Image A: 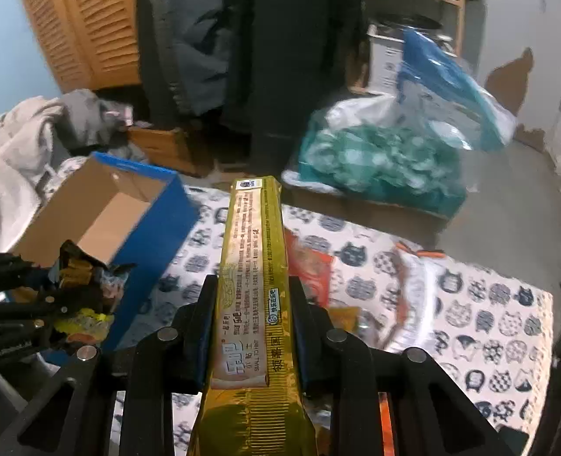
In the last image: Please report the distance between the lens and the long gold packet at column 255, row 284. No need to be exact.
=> Roughly 4 in
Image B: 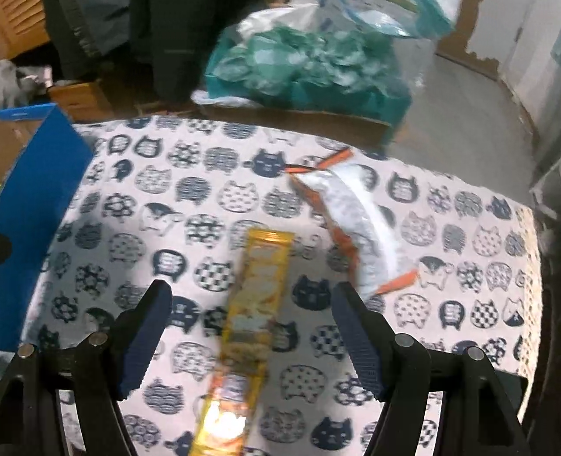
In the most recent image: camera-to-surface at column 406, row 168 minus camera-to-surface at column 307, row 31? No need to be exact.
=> Roughly -5 in
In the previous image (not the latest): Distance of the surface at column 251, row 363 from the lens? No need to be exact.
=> Roughly 3 in
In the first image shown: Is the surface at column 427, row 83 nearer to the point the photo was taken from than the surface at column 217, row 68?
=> Yes
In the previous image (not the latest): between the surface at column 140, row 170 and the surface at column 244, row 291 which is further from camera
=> The surface at column 140, row 170
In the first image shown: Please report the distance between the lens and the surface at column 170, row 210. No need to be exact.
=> Roughly 14 in
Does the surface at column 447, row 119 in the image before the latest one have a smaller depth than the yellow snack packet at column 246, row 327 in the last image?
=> No
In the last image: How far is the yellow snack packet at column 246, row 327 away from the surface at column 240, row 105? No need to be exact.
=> Roughly 14 in
